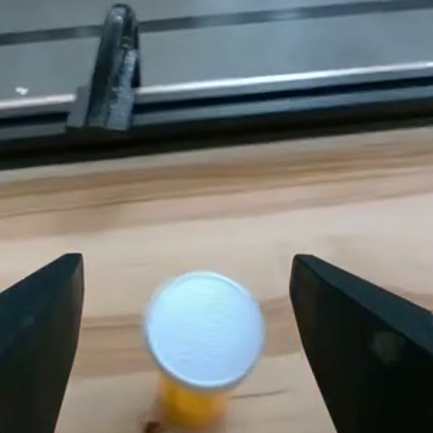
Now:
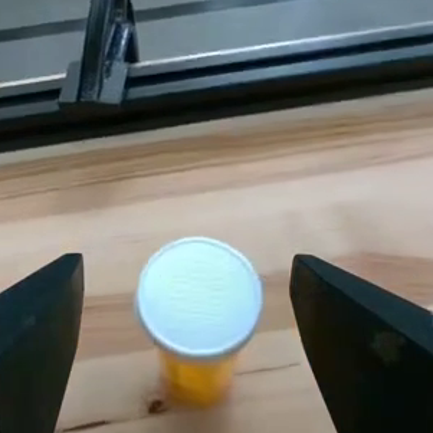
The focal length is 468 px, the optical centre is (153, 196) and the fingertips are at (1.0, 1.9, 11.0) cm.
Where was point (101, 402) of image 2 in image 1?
[97, 422]
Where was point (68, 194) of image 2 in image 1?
[70, 216]
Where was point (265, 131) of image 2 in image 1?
[262, 162]
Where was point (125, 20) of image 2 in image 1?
[132, 48]
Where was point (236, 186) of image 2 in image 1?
[234, 214]
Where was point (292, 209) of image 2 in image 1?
[286, 239]
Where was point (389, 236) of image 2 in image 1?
[377, 270]
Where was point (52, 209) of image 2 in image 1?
[54, 229]
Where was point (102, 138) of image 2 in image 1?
[104, 161]
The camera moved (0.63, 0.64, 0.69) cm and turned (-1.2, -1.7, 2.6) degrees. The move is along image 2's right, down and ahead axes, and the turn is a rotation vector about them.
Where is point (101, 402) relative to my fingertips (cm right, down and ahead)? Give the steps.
In image 1: (97, 422)
Lens distortion: small
Without the rotation = (97, 422) rotated by (1.2, 1.7, -2.6) degrees = (121, 411)
Parallax in x = 121 - 101 = 20 px
Pixels from centre = 121 - 153 = -32 px
Depth = (focal length * move right - pixels from centre * move ahead) / parallax = (468 * 0.63 - (-32) * 0.69) / 20 = (294.84 - (-22.08)) / 20 = 316.92 / 20 = 15.8 cm
Right of the camera = (x - centre x) * depth / focal length = (101 - 153) * 15.8 / 468 = -1.8 cm
Down from the camera = (y - centre y) * depth / focal length = (402 - 196) * 15.8 / 468 = 7.0 cm
From the fingertips = (right, down, depth) - fingertips = (-1.8, 7.0, 15.8) - (1.0, 1.9, 11.0) = (-2.8, 5.1, 4.8) cm
Between the fingers? no
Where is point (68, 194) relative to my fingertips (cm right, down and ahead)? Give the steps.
In image 1: (70, 216)
Lens distortion: small
Without the rotation = (70, 216) rotated by (1.2, 1.7, -2.6) degrees = (85, 210)
Parallax in x = 85 - 68 = 17 px
Pixels from centre = 85 - 153 = -68 px
Depth = (focal length * move right - pixels from centre * move ahead) / parallax = (468 * 0.63 - (-68) * 0.69) / 17 = (294.84 - (-46.92)) / 17 = 341.76 / 17 = 20.1 cm
Right of the camera = (x - centre x) * depth / focal length = (68 - 153) * 20.1 / 468 = -3.7 cm
Down from the camera = (y - centre y) * depth / focal length = (194 - 196) * 20.1 / 468 = -0.1 cm
From the fingertips = (right, down, depth) - fingertips = (-3.7, -0.1, 20.1) - (1.0, 1.9, 11.0) = (-4.7, -2.0, 9.1) cm
Between the fingers? no
